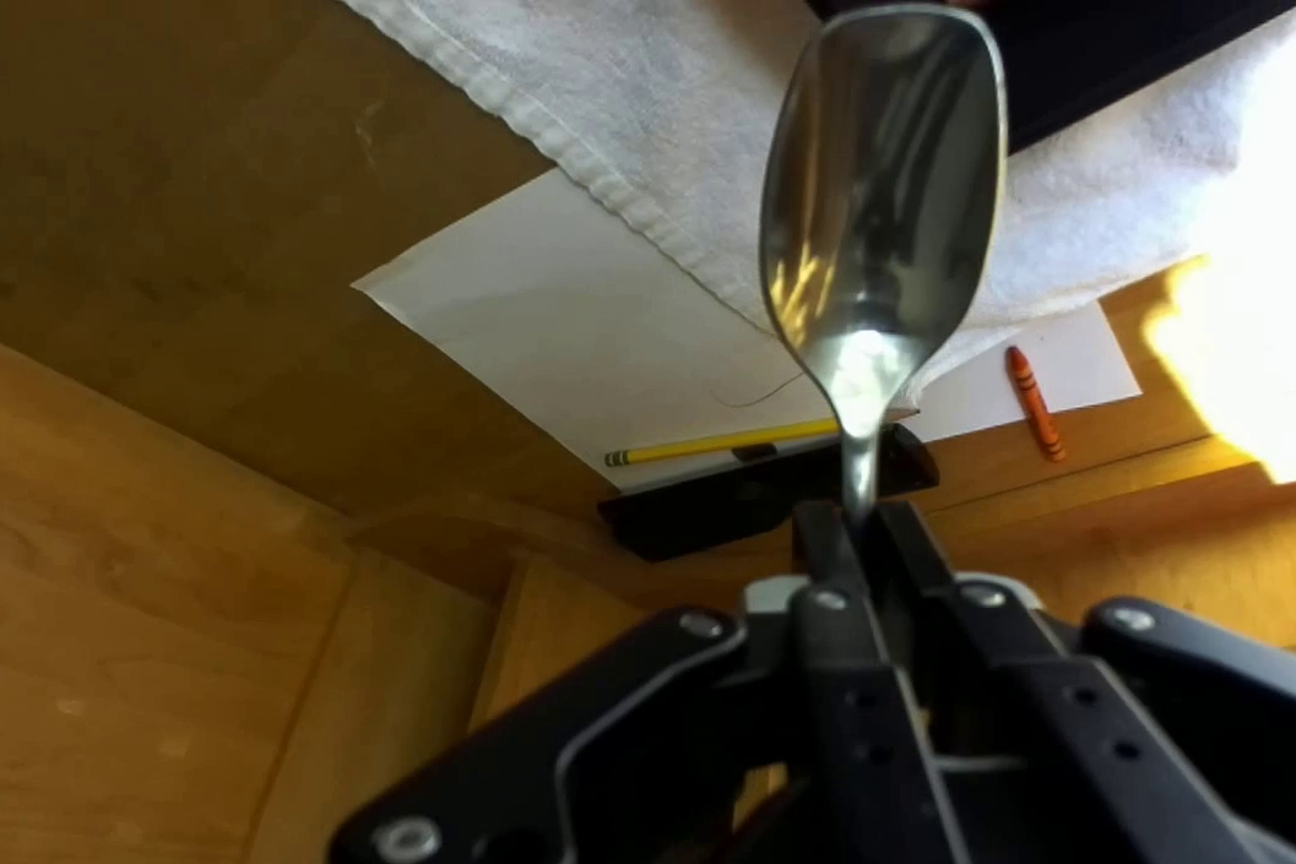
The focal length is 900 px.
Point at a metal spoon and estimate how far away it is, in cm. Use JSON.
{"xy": [887, 148], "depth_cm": 15.4}
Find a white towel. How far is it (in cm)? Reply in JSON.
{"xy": [636, 83], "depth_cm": 29.9}
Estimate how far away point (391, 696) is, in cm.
59.0
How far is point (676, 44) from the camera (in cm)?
28.5
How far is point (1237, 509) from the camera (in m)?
0.478
